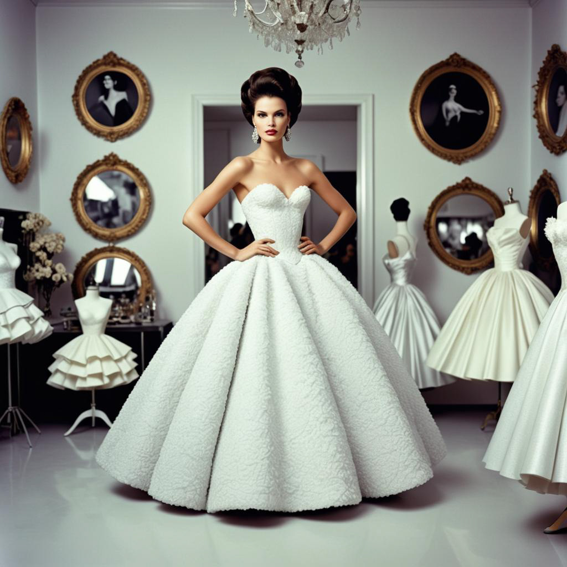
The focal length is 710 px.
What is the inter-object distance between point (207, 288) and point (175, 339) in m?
0.34

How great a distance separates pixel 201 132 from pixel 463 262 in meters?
2.81

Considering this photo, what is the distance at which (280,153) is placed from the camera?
4.35 metres

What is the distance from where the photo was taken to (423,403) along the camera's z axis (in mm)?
4234

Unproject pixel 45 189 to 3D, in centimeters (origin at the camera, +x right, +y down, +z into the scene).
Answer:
(-228, -90, 681)

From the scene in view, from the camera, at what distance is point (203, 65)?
267 inches

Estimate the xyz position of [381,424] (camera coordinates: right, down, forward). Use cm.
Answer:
(52, 74, 376)

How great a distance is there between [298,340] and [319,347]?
8.5 inches

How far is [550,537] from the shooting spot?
3449 mm

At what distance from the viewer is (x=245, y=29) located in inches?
268

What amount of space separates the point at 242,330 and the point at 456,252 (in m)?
3.60

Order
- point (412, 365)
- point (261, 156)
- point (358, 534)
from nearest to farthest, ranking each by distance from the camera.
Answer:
point (358, 534) < point (261, 156) < point (412, 365)

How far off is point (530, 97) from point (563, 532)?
4.58 meters

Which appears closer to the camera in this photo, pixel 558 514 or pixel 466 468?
pixel 558 514

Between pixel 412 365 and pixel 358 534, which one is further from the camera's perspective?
pixel 412 365

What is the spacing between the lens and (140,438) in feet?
12.8

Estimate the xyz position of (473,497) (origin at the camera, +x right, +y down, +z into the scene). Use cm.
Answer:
(109, 123, 409)

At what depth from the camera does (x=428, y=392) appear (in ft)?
22.8

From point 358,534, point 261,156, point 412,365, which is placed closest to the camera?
point 358,534

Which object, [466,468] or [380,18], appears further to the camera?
[380,18]

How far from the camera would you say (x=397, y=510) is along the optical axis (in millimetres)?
3805

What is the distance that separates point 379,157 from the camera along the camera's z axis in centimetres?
685

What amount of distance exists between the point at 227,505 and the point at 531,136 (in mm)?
4922
